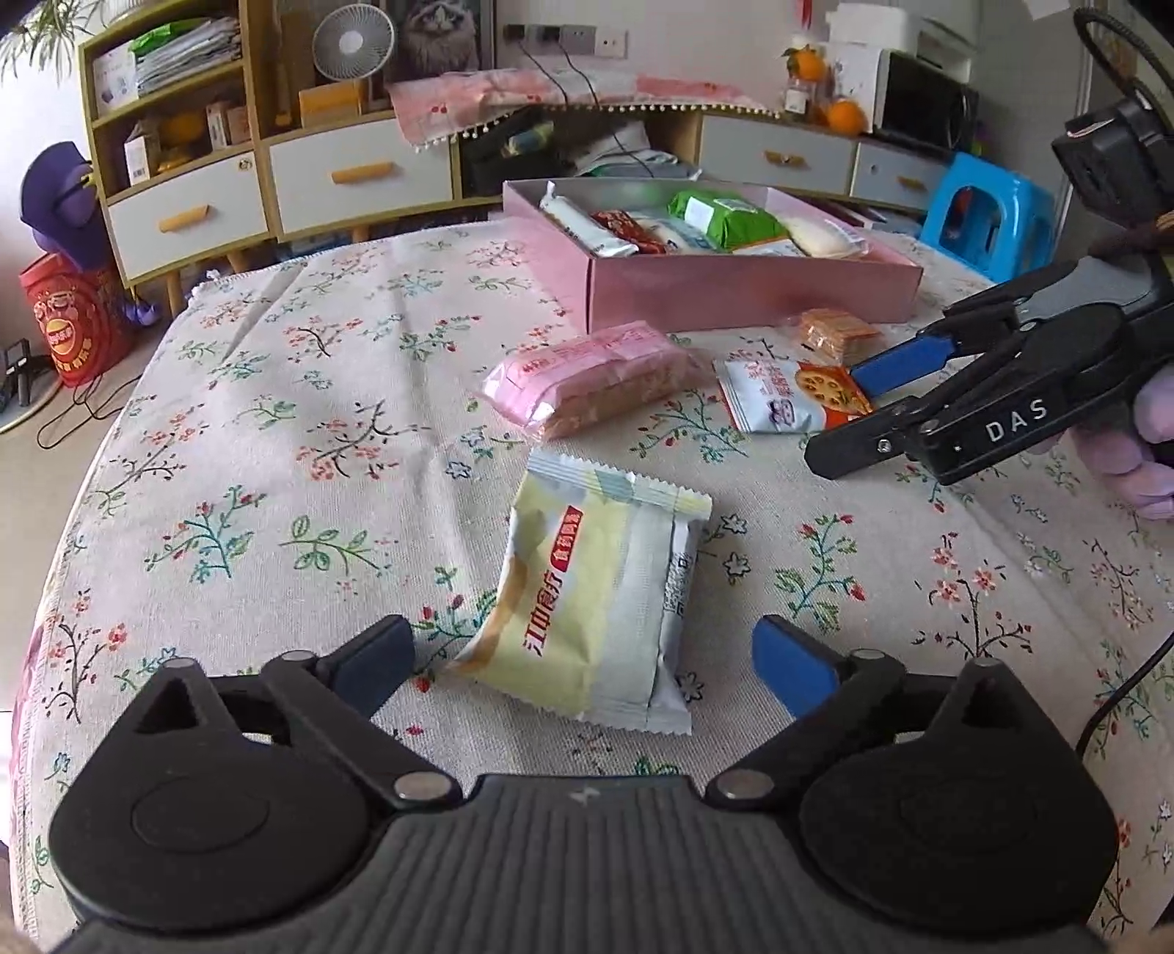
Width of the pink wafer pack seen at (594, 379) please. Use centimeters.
3.6 cm.

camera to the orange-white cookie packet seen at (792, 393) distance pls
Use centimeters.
22.5 cm.

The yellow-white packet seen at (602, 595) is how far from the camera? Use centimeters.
15.3 cm.

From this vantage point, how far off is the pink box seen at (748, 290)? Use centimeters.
27.6 cm.

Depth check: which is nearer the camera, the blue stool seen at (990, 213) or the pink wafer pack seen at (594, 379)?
The pink wafer pack.

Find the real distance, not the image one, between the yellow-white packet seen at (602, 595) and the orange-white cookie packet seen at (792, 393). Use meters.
0.135 m.

